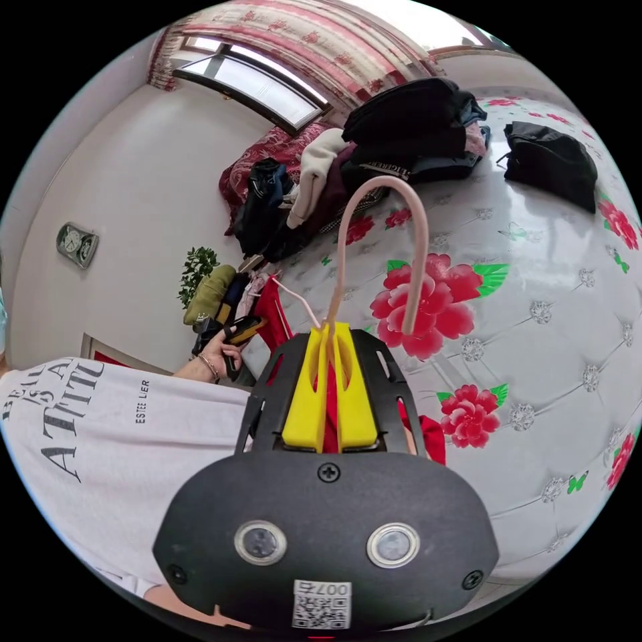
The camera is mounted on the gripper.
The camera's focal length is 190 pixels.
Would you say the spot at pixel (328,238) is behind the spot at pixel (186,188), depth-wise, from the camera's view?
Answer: no
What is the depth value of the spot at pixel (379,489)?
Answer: 3.9 cm
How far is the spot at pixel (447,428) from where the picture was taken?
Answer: 17.9 cm
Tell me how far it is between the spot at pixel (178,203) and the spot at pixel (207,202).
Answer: 24.5 cm
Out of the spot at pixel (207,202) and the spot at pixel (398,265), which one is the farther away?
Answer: the spot at pixel (207,202)
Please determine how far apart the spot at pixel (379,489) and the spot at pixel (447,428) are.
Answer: 21.0 cm
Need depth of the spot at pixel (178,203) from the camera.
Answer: 103.1 cm
